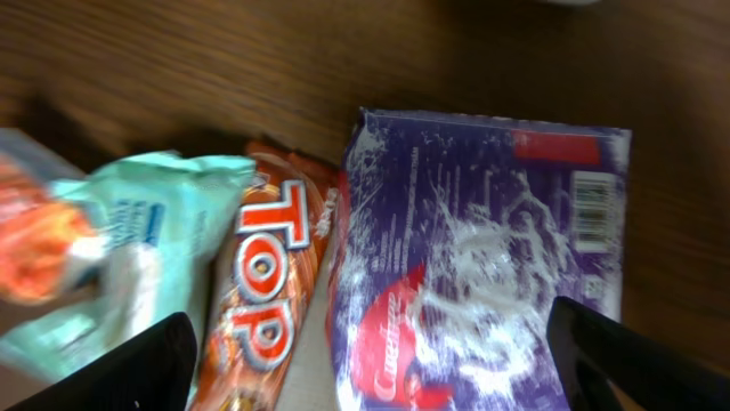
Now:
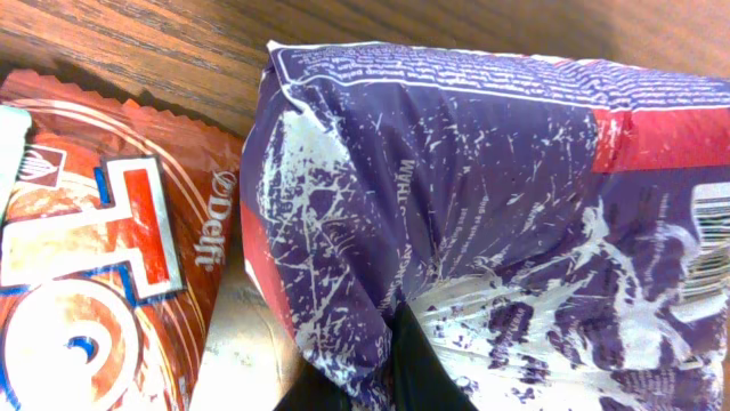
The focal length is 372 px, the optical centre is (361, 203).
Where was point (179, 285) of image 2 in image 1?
[308, 243]
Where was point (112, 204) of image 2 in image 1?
[284, 200]
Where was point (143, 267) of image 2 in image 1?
[293, 231]
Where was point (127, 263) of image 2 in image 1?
[286, 228]
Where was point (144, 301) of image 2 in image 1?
[292, 249]
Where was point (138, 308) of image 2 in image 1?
[289, 252]
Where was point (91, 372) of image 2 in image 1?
[267, 279]
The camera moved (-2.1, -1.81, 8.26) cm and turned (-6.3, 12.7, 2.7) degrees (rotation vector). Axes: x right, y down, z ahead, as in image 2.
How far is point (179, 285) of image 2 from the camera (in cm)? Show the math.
Match in image 1: (308, 243)
Lens distortion: small
Without the rotation = (308, 243) rotated by (6.3, -12.7, -2.7) degrees = (221, 208)
Parallax in y = 208 − 285 = -77 px
Pixels from centre = 208 − 203 = 5 px
Depth = (focal length × move down − pixels from centre × move ahead) / parallax = (372 × (-1.81) − 5 × 8.26) / (-77) = (-673.32 − 41.3) / (-77) = -714.62 / (-77) = 9.3 cm
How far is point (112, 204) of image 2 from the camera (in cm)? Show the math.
Match in image 1: (284, 200)
Lens distortion: small
Without the rotation = (284, 200) rotated by (6.3, -12.7, -2.7) degrees = (190, 163)
Parallax in x = 190 − 112 = 78 px
Pixels from centre = 190 − 361 = -171 px
Depth = (focal length × move right − pixels from centre × move ahead) / parallax = (372 × (-2.1) − (-171) × 8.26) / 78 = (-781.2 − (-1412.46)) / 78 = 631.26 / 78 = 8.1 cm
